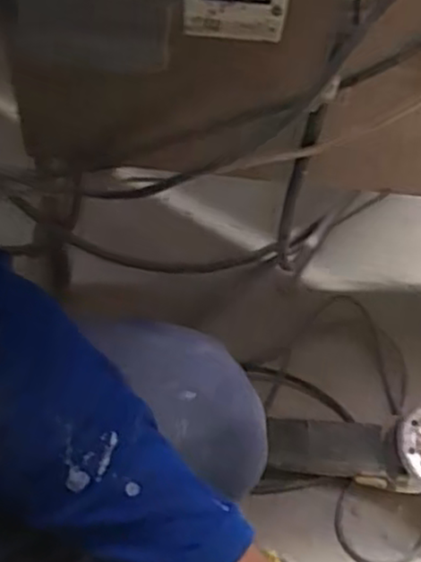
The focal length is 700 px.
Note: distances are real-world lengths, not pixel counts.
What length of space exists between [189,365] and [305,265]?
47.6 cm

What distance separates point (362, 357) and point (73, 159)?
1.344 ft

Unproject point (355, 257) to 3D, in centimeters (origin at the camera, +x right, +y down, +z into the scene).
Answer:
(18.9, -3.1, 92.8)

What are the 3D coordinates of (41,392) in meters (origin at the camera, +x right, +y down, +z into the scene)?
(-0.088, 0.058, 0.359)

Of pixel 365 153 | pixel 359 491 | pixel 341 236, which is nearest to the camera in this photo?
pixel 365 153

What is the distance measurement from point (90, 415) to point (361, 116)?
305mm

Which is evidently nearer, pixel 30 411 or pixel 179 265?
pixel 30 411

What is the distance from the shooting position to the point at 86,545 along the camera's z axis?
1.223 feet

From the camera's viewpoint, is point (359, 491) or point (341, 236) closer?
point (359, 491)

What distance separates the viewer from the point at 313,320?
854 mm

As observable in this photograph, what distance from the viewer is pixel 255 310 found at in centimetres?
88.6

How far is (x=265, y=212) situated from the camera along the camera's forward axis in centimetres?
96.6

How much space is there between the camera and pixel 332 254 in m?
0.93

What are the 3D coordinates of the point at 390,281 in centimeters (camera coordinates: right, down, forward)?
(23.3, 0.0, 92.1)

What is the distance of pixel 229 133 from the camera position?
0.58 m

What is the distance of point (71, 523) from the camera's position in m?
0.37

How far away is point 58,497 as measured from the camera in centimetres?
36.4

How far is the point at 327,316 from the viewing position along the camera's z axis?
2.786 feet

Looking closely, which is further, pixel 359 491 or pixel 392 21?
pixel 359 491

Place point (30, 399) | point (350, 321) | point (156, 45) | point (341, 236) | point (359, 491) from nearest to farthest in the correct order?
1. point (30, 399)
2. point (156, 45)
3. point (359, 491)
4. point (350, 321)
5. point (341, 236)

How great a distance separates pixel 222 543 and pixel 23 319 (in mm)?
156

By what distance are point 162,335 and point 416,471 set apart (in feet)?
1.11

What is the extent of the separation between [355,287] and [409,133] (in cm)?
31.1
